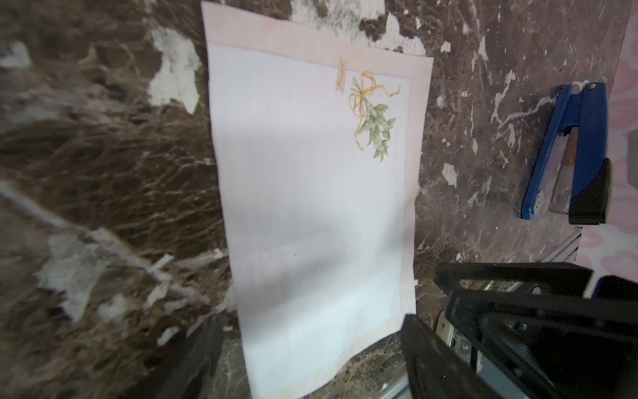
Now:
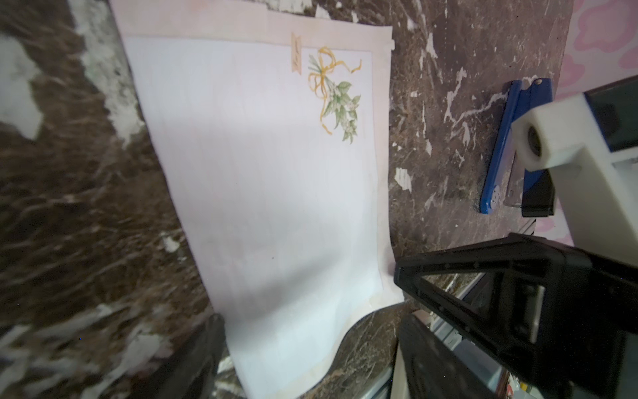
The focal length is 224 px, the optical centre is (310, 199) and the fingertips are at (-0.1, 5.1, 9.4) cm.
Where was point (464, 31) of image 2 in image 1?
[515, 34]
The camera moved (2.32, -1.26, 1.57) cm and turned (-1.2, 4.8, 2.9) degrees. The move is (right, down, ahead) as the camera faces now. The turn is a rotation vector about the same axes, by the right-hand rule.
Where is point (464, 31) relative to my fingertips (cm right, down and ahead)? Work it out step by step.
Same point in image 1: (515, 34)
Lens distortion: small
Without the rotation = (515, 34) rotated by (1.2, -4.8, -2.9) degrees = (478, 29)
Parallax in x = 478 - 464 = 14 px
Pixels from centre = 478 - 310 = 168 px
Depth = (focal length * move right - pixels from centre * move ahead) / parallax = (224 * 2.32 - 168 * 1.57) / 14 = (519.68 - 263.76) / 14 = 255.92 / 14 = 18.3 cm
Right of the camera ≈ 12.6 cm
Down from the camera ≈ -12.9 cm
Offset = (right, down, depth) - fingertips = (12.6, -12.9, 18.3) - (-0.1, 5.1, 9.4) = (12.7, -18.0, 8.9) cm
Between the fingers? no
